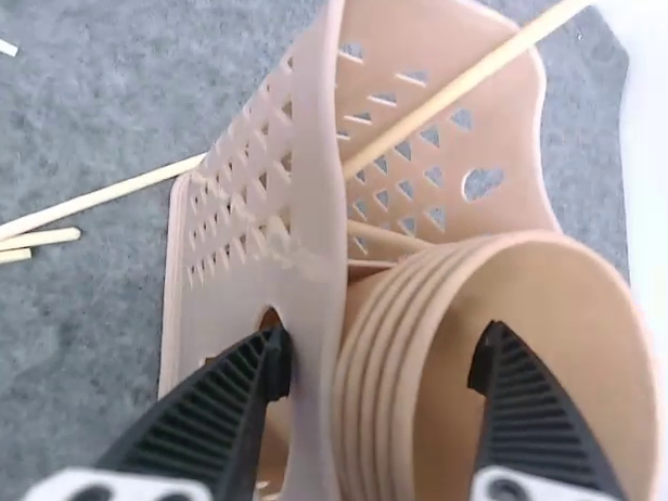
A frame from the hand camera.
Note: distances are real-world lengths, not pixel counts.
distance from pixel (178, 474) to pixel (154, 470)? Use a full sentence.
The real-world distance between pixel (178, 474) and pixel (154, 470) is approximately 0.4 cm.

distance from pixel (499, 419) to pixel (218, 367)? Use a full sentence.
The real-world distance between pixel (499, 419) and pixel (218, 367) is approximately 5.8 cm.

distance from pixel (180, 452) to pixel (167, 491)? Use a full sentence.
The real-world distance between pixel (180, 452) and pixel (167, 491) is approximately 1.2 cm.

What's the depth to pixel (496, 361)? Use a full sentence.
In this image, the depth of pixel (496, 361) is roughly 10.8 cm.

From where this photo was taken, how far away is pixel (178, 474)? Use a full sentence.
Relative to the camera, pixel (178, 474) sits at a depth of 8.1 cm.

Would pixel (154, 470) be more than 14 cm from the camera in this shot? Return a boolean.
False

